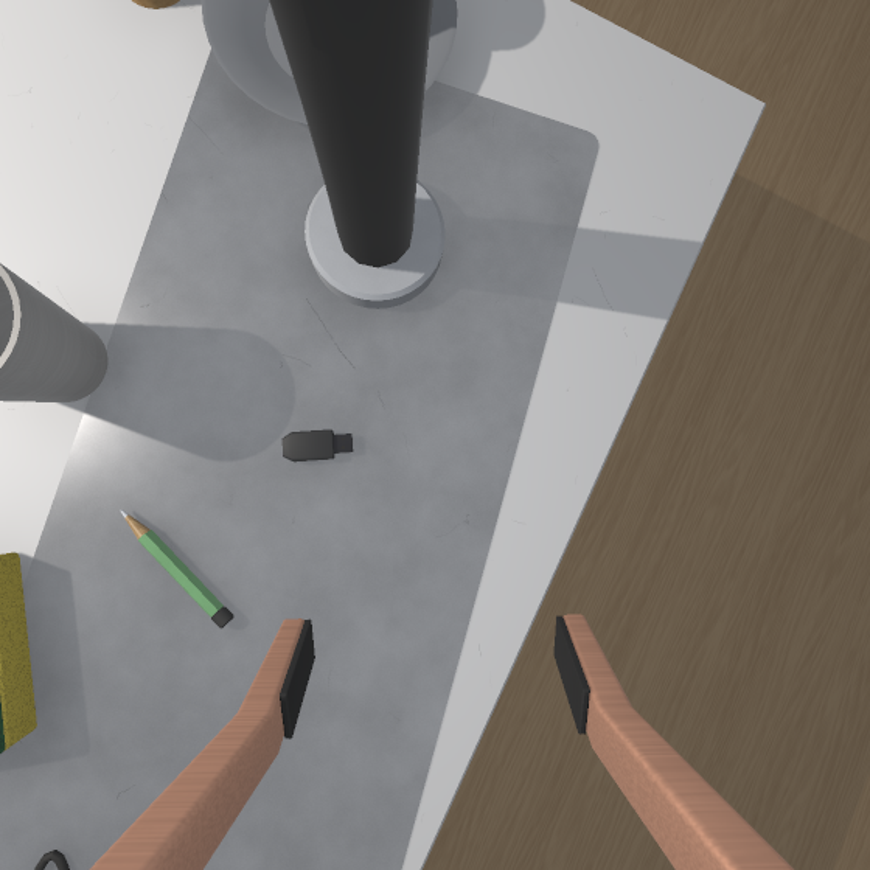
> how far in front of the tool tip is the pencil, along the approach
Measure in centimetres.
17.3
> Along the approach direction, how far is the cup past the fingertips (centimetres)?
15.9
> What would it take, sideways and vertically, for the arm to point at the cup (centimetres)?
left: 19.5 / up: 4.8
> how much further does the gripper need to advance to be level with the plug
Measure in centimetres.
20.8
